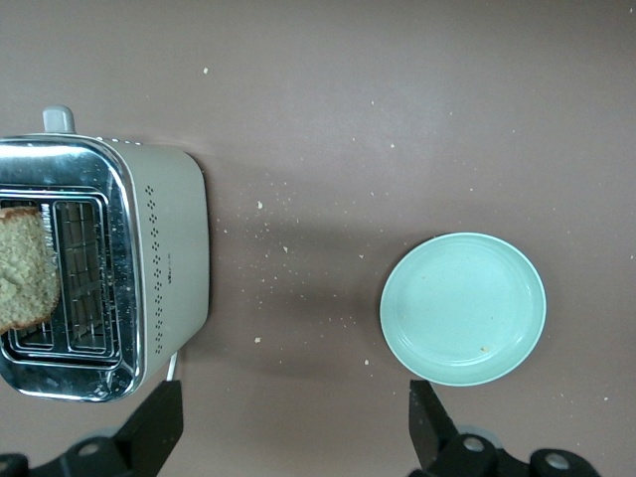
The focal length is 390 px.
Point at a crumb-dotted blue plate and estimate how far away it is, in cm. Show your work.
Location: (462, 307)
Opposite edges: (381, 309), (546, 309)
Size in pixels = 546 - 381 = 165 px
Physical size ≈ 20.0 cm
Distance from the camera = focal length · physical size / size in pixels = 390 · 20.0 / 165 = 47.3 cm
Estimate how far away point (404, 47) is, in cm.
44.5
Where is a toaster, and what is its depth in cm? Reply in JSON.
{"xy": [122, 204], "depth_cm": 32.4}
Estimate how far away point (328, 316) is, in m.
0.51
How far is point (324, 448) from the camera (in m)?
0.55
